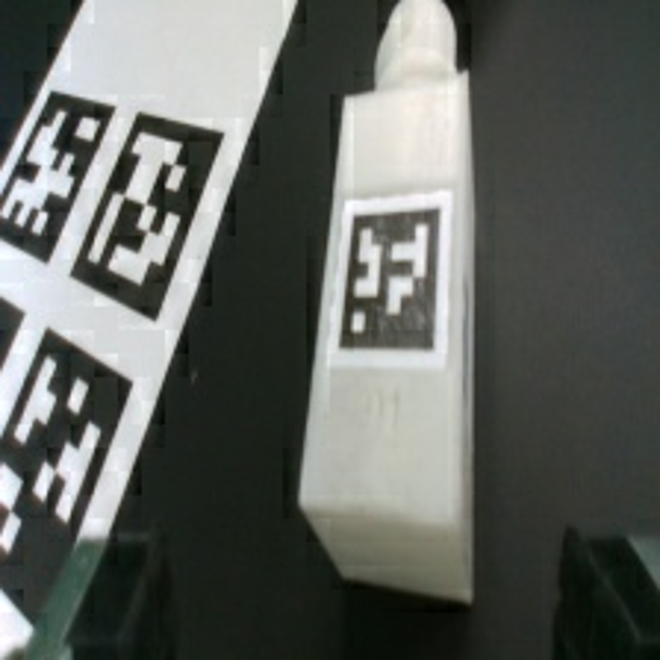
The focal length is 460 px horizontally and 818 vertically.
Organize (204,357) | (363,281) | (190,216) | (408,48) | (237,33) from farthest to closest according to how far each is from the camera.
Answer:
(237,33)
(190,216)
(204,357)
(408,48)
(363,281)

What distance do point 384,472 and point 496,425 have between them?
40mm

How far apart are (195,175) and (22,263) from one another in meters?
0.079

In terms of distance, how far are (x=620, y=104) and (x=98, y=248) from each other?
175 millimetres

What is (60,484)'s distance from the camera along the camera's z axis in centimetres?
14.8

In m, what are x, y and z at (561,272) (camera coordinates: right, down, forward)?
(0.057, -0.007, 0.118)

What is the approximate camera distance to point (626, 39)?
0.133m

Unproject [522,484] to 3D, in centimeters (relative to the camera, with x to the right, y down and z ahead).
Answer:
(4.3, 2.0, 10.6)

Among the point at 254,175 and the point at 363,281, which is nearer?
the point at 363,281

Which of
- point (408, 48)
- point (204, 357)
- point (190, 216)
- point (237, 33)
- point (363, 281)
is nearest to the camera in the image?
point (363, 281)

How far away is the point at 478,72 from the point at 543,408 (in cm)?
6.7

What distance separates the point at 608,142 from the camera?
0.125 meters

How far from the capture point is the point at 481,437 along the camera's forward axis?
0.112m

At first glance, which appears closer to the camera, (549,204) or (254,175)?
(549,204)

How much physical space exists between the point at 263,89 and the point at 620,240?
121mm

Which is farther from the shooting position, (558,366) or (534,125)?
(534,125)

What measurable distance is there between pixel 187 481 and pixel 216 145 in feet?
0.246

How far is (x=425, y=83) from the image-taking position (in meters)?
0.111

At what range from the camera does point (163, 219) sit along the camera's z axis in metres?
0.171

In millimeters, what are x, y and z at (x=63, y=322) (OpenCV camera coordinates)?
(-99, 0, 171)

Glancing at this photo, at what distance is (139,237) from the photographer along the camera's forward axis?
0.172 metres

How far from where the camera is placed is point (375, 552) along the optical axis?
9.4 cm

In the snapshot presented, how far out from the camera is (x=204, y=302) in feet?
0.500
